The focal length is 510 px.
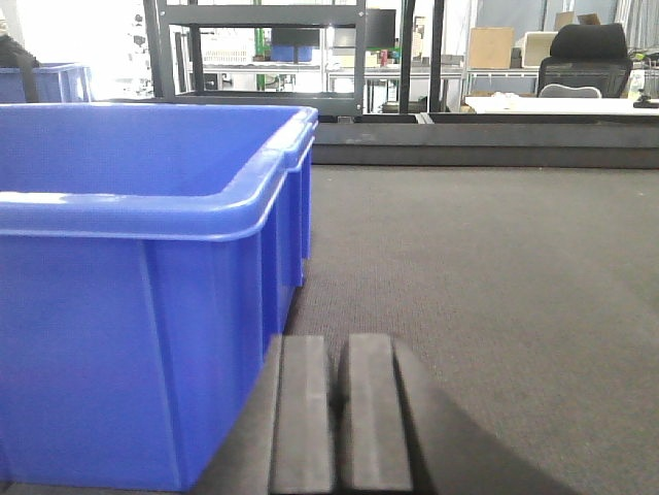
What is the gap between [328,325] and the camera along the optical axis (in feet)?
1.473

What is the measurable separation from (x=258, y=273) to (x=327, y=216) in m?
0.480

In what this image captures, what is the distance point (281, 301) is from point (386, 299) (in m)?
0.135

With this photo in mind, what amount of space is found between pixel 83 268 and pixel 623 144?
102.1cm

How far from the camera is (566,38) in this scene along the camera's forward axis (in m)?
2.912

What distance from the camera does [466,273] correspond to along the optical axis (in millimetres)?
546

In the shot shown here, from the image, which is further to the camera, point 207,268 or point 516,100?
point 516,100

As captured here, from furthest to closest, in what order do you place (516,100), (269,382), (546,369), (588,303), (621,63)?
(621,63) → (516,100) → (588,303) → (546,369) → (269,382)

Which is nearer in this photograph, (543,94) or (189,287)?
(189,287)

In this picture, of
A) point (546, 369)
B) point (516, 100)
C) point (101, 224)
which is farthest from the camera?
point (516, 100)

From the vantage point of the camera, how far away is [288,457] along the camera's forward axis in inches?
3.01

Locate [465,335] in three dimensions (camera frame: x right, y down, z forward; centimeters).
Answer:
(11.6, 8.8, 42.8)

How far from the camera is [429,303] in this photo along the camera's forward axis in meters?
0.482

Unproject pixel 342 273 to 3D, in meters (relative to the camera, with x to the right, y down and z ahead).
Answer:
(0.016, 0.046, 0.551)

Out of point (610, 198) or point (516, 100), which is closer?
point (610, 198)

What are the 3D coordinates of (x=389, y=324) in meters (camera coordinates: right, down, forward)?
(0.055, 0.082, 0.449)

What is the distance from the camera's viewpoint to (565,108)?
2273mm

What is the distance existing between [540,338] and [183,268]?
1.047ft

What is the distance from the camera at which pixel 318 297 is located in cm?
50.0

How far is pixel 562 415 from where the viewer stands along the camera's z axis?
0.337 metres

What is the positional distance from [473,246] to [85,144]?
457 mm

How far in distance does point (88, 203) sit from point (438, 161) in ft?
2.898

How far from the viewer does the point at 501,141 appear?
39.01 inches
